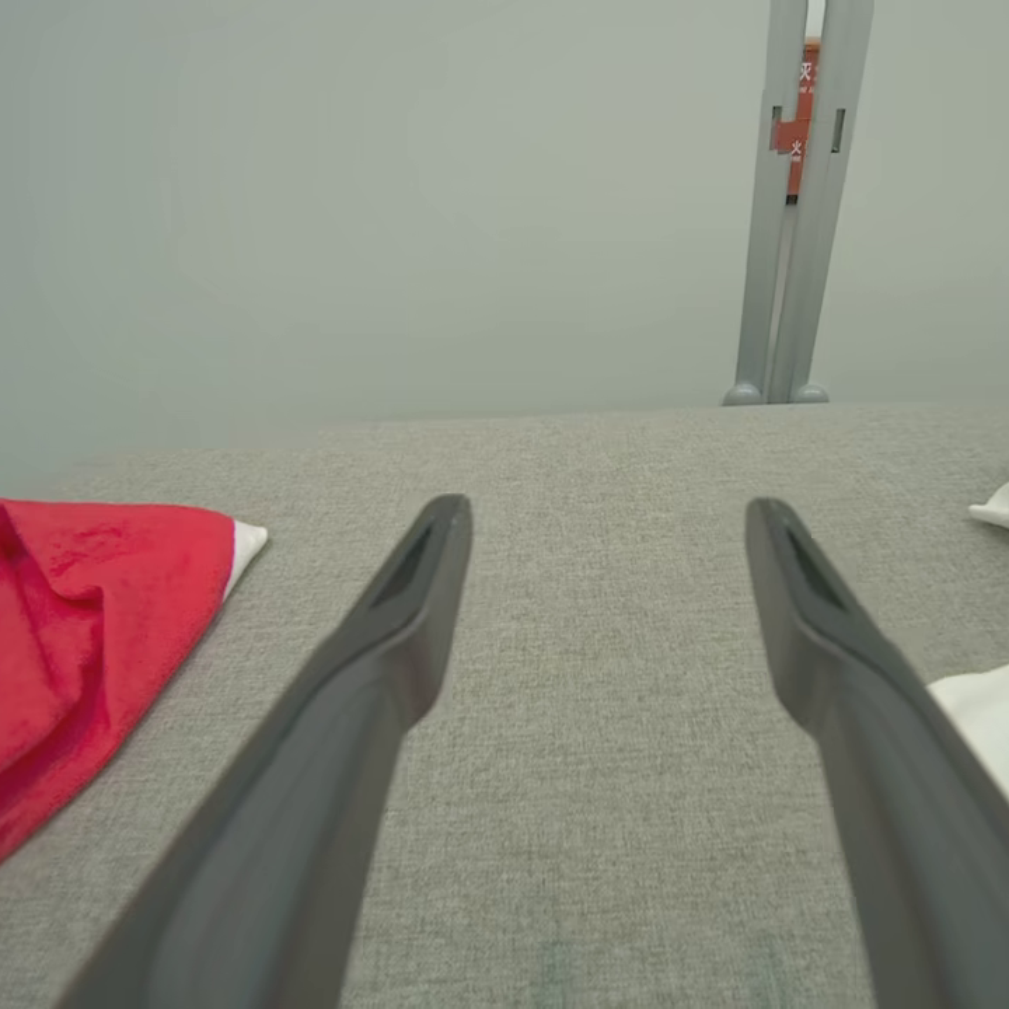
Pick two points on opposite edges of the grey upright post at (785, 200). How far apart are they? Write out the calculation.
Real size ≈ 8.0 cm
Endpoints: (752, 197), (840, 207)
Size in pixels = √((840 − 752)² + (207 − 197)²) = 89 px
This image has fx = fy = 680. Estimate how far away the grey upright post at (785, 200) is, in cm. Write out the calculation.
Distance = focal length × real size ÷ size in pixels = 680 × 8.0 ÷ 89 = 61.1 cm
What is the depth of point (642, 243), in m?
0.636
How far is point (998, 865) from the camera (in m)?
0.054
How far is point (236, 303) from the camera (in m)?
0.650
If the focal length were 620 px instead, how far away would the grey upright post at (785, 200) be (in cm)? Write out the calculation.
Distance = focal length × real size ÷ size in pixels = 620 × 8.0 ÷ 89 = 55.7 cm
